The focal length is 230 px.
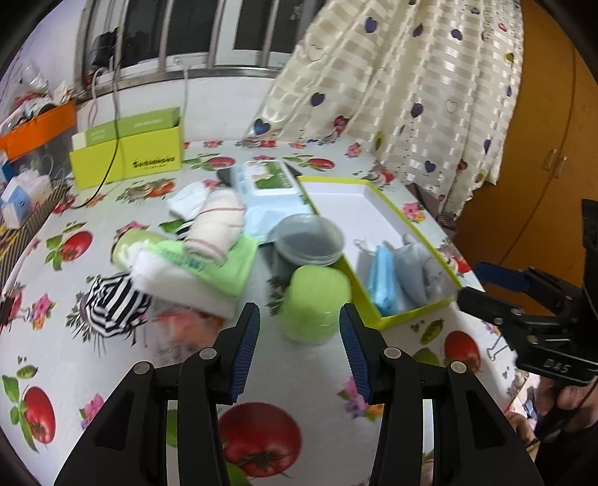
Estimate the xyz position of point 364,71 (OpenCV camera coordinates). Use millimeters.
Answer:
(182, -489, 464)

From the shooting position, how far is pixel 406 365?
0.220 ft

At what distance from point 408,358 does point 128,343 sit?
0.228 metres

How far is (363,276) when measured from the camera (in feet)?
0.906

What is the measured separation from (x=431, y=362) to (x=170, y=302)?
0.882ft

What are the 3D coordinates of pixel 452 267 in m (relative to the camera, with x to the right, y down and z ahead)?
(0.260, 0.028, 0.323)

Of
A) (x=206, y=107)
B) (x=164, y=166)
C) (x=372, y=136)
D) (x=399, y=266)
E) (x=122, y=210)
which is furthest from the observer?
(x=372, y=136)

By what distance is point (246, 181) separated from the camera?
0.924ft

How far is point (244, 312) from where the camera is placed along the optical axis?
0.348 feet

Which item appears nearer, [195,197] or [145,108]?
[195,197]

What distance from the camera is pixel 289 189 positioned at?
0.281 meters

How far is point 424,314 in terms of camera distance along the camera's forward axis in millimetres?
246

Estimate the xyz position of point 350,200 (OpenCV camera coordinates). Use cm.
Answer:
(10.0, -9.5, 41.8)

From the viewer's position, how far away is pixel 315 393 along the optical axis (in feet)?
0.554

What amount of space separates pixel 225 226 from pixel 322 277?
0.098 meters

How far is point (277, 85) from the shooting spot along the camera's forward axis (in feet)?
1.603

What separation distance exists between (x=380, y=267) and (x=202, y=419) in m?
0.230

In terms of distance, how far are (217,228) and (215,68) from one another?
528 mm

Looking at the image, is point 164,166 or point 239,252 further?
point 164,166

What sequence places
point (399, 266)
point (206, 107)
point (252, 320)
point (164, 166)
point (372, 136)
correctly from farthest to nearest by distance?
point (372, 136) → point (206, 107) → point (164, 166) → point (399, 266) → point (252, 320)

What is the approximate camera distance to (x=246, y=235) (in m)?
0.250

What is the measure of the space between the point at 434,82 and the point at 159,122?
824 millimetres

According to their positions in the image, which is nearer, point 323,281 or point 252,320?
point 252,320
